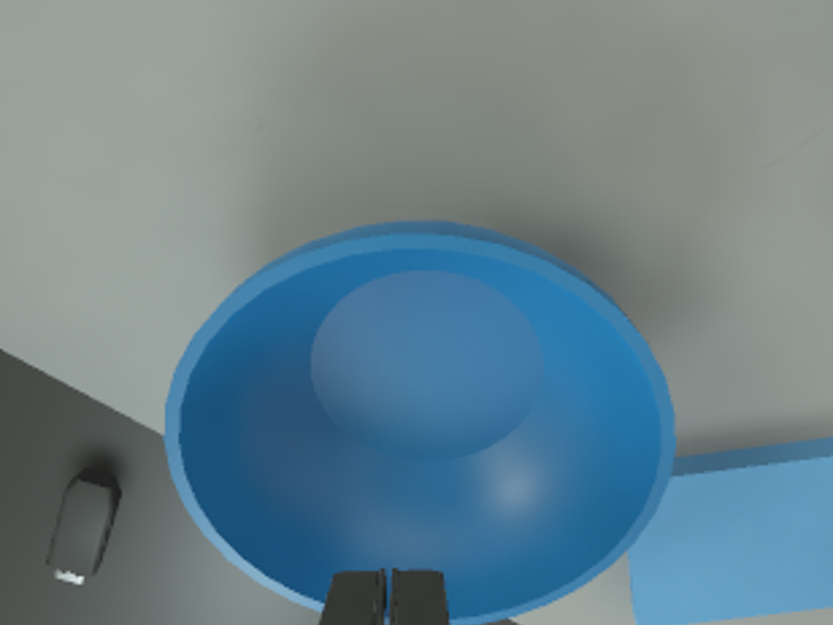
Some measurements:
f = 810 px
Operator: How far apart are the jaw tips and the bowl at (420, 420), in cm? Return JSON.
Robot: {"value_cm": 8.7}
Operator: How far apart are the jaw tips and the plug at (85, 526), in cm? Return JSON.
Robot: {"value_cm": 13.6}
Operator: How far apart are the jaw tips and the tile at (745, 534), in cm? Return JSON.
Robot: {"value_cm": 13.8}
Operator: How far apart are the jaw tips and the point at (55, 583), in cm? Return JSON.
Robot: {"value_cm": 17.0}
